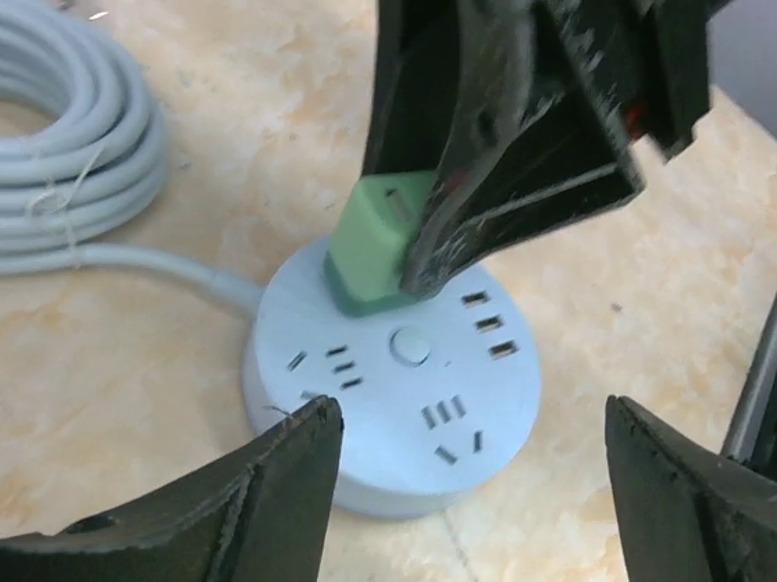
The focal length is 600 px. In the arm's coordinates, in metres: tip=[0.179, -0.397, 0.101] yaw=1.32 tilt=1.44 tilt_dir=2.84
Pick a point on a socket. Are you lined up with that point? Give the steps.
Socket: at (394, 403)
Spot straight below the gripper: (404, 478)
Gap right in the image ≈ -0.005 m
Gap up in the image ≈ 0.024 m
Image right, in the arm's axes = (cos(yaw), sin(yaw)) = (cos(1.32), sin(1.32)) = (0.248, 0.969)
Image up, in the arm's axes = (-sin(yaw), cos(yaw)) = (-0.969, 0.248)
Move = gap right × image right + gap up × image up = -0.005 × (0.248, 0.969) + 0.024 × (-0.969, 0.248) = (-0.024, 0.001) m
Goal = tip + move = (0.179, -0.397) + (-0.024, 0.001) = (0.155, -0.396) m
Length of the move = √((-0.024)² + 0.001²) = 0.024 m
Lined up (within 0.02 m)? 0.024 ≥ 0.02, so no
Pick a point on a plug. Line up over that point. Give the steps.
Plug: at (375, 252)
Spot straight below the gripper: (404, 478)
Gap right in the image ≈ -0.025 m
Gap up in the image ≈ 0.054 m
Image right, in the arm's axes = (cos(yaw), sin(yaw)) = (cos(1.32), sin(1.32)) = (0.248, 0.969)
Image up, in the arm's axes = (-sin(yaw), cos(yaw)) = (-0.969, 0.248)
Move = gap right × image right + gap up × image up = -0.025 × (0.248, 0.969) + 0.054 × (-0.969, 0.248) = (-0.059, -0.011) m
Goal = tip + move = (0.179, -0.397) + (-0.059, -0.011) = (0.120, -0.408) m
Length of the move = √((-0.059)² + (-0.011)²) = 0.060 m
Already lined up (within 0.02 m)? 0.060 ≥ 0.02, so no
